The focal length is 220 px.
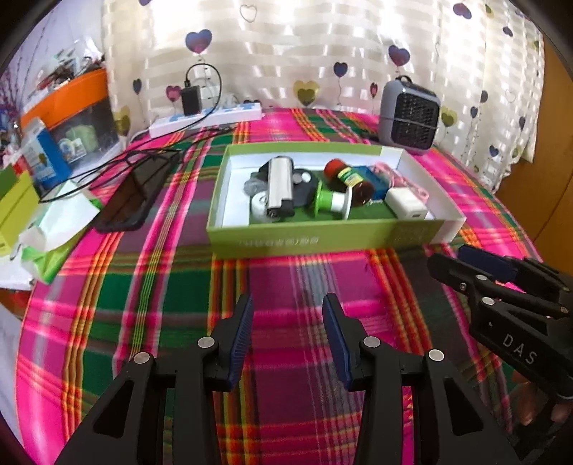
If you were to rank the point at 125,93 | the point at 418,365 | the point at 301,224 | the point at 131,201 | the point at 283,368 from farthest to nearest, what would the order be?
the point at 125,93
the point at 131,201
the point at 301,224
the point at 283,368
the point at 418,365

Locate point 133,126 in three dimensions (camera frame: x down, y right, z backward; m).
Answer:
(-0.283, -0.369, -0.385)

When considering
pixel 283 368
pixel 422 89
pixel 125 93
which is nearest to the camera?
pixel 283 368

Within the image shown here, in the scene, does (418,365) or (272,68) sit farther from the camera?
(272,68)

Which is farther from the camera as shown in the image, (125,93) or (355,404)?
(125,93)

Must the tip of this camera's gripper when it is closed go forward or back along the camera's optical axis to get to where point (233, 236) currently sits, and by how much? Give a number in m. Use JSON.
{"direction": "forward", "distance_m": 0.022}

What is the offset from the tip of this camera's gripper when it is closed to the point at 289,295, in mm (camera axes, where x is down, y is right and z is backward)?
(3, 3, -23)

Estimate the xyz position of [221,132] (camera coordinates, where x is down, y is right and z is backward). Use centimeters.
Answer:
(-20.8, -12.0, -36.5)

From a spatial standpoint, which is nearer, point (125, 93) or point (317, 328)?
point (317, 328)

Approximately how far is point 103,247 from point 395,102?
0.446m

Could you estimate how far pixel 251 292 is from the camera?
15.5cm

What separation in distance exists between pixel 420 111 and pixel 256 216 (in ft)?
1.089

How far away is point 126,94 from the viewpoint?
315 millimetres

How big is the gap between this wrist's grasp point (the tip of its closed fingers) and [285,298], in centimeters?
2.2

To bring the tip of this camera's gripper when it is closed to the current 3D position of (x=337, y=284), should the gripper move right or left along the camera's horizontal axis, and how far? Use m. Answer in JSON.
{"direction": "right", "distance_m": 0.039}

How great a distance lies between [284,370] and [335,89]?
59.8 cm

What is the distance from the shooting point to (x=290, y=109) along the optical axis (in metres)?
0.477

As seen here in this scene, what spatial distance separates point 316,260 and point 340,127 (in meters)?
0.346

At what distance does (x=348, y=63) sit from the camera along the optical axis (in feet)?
1.307

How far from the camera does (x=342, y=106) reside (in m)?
0.499

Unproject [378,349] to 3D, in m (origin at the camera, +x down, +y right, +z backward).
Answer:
(0.040, 0.035, -0.071)

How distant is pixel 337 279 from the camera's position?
0.163 meters

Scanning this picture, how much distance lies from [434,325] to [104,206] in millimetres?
369

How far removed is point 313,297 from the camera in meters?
0.153

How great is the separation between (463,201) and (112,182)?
0.534 m

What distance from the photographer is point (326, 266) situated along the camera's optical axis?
6.73 inches

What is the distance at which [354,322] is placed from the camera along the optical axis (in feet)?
0.293
